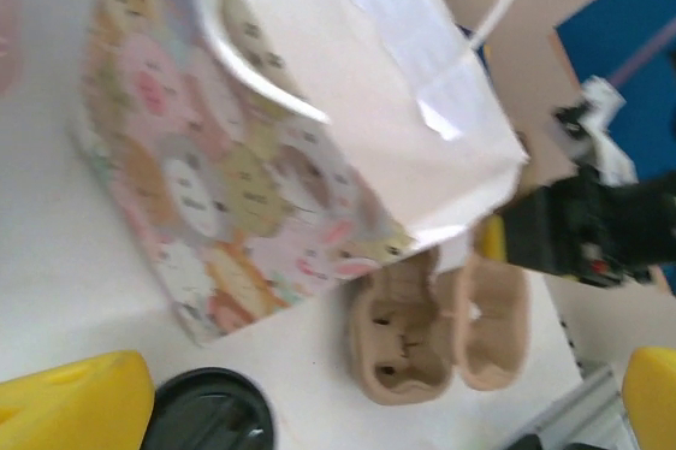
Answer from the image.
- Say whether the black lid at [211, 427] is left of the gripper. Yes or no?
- yes
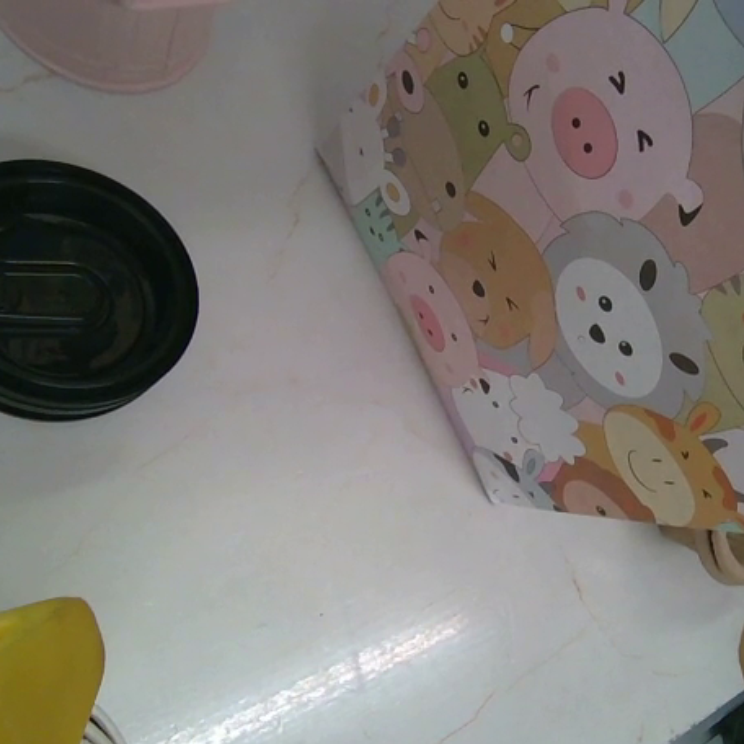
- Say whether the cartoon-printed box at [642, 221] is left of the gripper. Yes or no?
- no
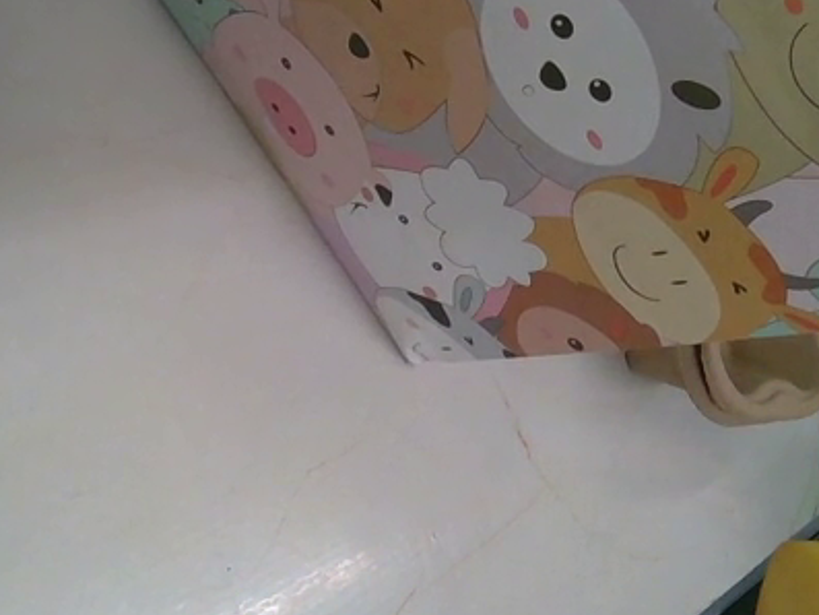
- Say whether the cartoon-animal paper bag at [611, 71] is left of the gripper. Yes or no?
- no
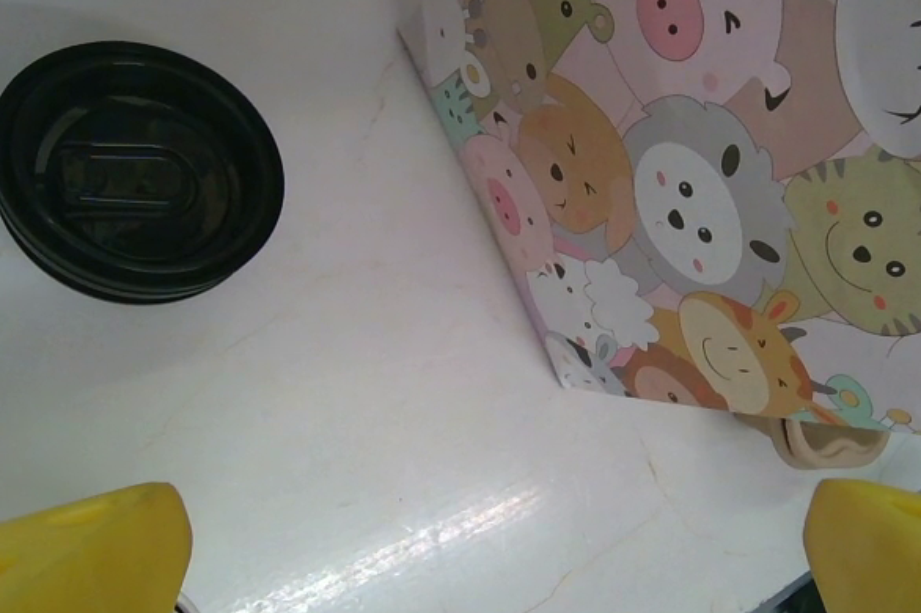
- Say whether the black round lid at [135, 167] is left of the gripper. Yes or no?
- yes
